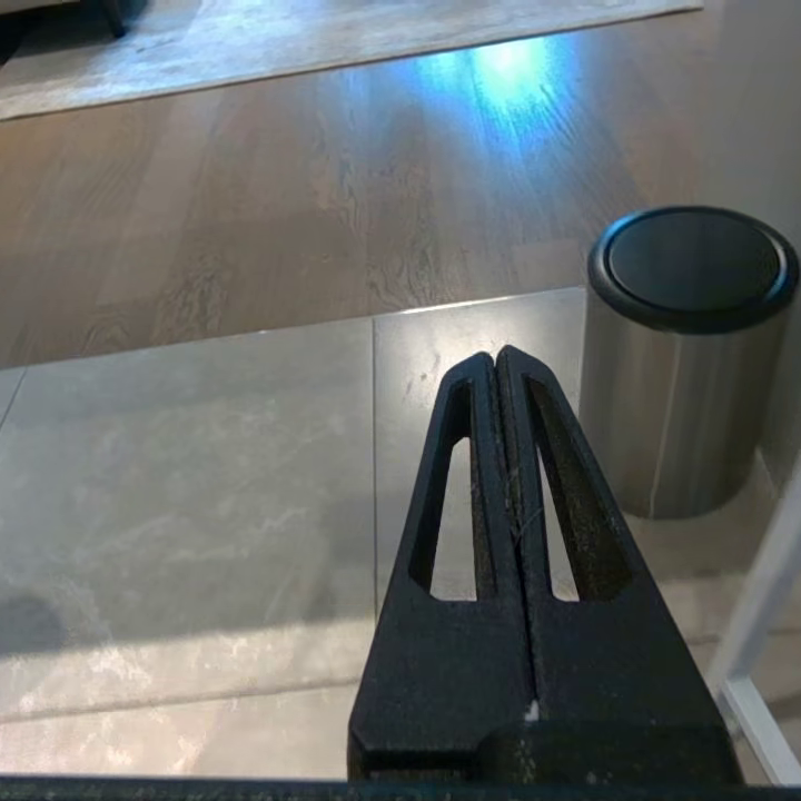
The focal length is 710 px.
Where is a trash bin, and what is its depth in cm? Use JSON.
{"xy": [690, 263], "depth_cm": 69.6}
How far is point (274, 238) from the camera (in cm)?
129.2
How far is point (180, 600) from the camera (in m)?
0.842
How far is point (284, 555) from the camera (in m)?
0.861
